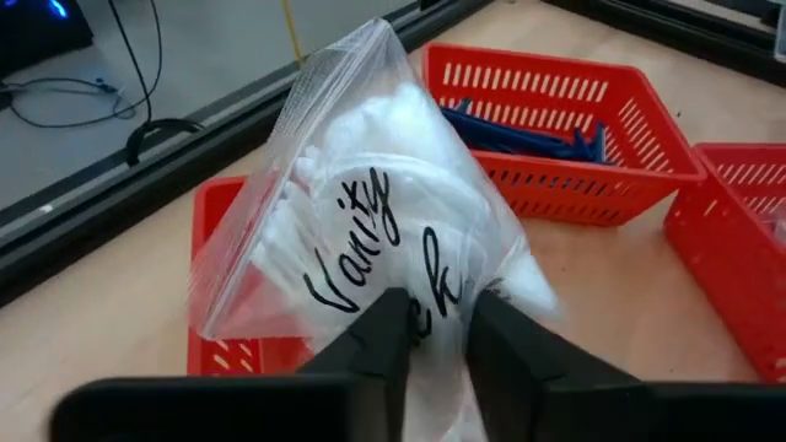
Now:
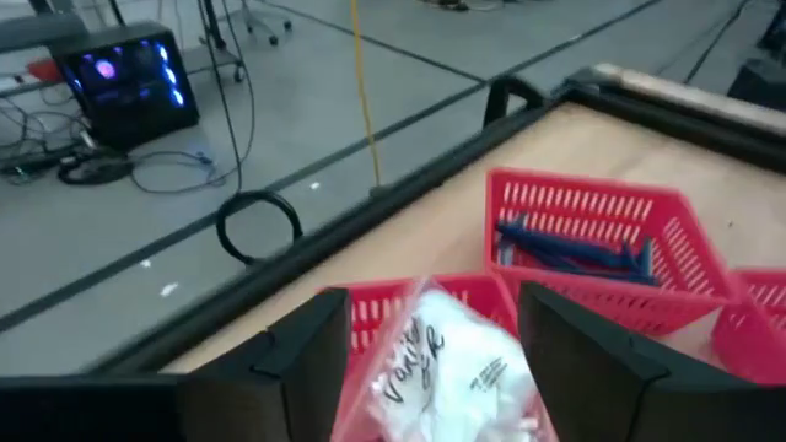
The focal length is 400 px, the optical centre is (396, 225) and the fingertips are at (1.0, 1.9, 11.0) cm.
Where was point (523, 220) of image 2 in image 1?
[466, 108]
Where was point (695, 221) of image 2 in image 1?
[655, 97]
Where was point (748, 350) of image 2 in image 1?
[708, 236]
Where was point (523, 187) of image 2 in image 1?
[466, 67]
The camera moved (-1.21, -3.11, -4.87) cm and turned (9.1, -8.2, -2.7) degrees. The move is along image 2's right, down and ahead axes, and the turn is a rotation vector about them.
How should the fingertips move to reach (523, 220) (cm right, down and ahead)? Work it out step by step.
Same point in image 1: (466, 108)
Lens distortion: small
Without the rotation = (466, 108) rotated by (-9.1, 8.2, 2.7) degrees = (528, 176)
Shift in y = 176 - 220 = -44 px
Pixels from centre = 176 - 225 = -49 px
Depth = (focal length · move down - pixels from centre · move ahead) / shift = (400 · (-3.11) - (-49) · (-4.87)) / (-44) = (-1244 - 238.63) / (-44) = -1482.63 / (-44) = 33.7 cm
Right of the camera = (x - centre x) · depth / focal length = (523 - 396) · 33.7 / 400 = 10.7 cm
Down from the camera = (y - centre y) · depth / focal length = (220 - 225) · 33.7 / 400 = -0.4 cm
From the fingertips = (right, down, depth) - fingertips = (10.7, -0.4, 33.7) - (1.0, 1.9, 11.0) = (9.7, -2.3, 22.7) cm
Between the fingers? no
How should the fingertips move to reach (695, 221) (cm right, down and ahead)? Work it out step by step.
Same point in image 1: (655, 97)
Lens distortion: small
Without the rotation = (655, 97) rotated by (-9.1, 8.2, 2.7) degrees = (738, 168)
Shift in y = 168 - 221 = -53 px
Pixels from centre = 168 - 225 = -57 px
Depth = (focal length · move down - pixels from centre · move ahead) / shift = (400 · (-3.11) - (-57) · (-4.87)) / (-53) = (-1244 - 277.59) / (-53) = -1521.59 / (-53) = 28.7 cm
Right of the camera ≈ 21.8 cm
Down from the camera ≈ -0.3 cm
From the fingertips = (right, down, depth) - fingertips = (21.8, -0.3, 28.7) - (1.0, 1.9, 11.0) = (20.8, -2.2, 17.7) cm
Between the fingers? no
